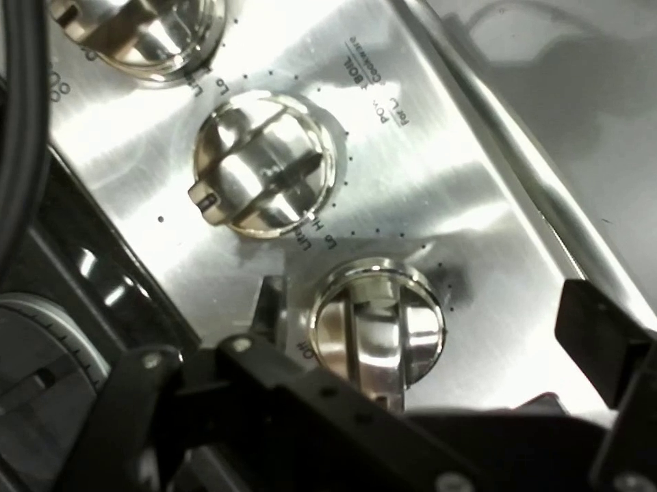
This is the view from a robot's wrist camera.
### does the knob located at (378, 329) sit further than 9 cm away from the lens
Write 1 for yes and 0 for no.
1

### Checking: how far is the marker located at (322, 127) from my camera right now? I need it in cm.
I can't see the marker here.

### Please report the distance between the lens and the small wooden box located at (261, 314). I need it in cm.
I don't see the small wooden box anywhere in the frame.

